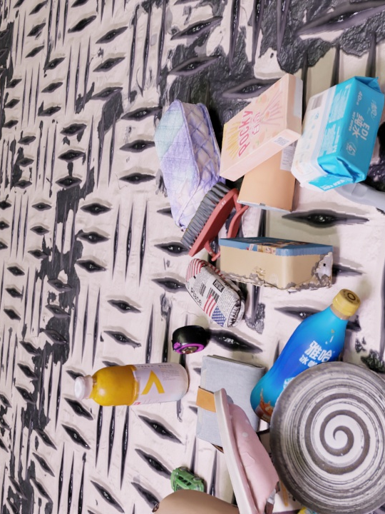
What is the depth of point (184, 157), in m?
1.06
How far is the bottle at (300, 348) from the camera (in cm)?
83.4
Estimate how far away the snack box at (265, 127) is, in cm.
86.8
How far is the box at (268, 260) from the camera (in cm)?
88.8
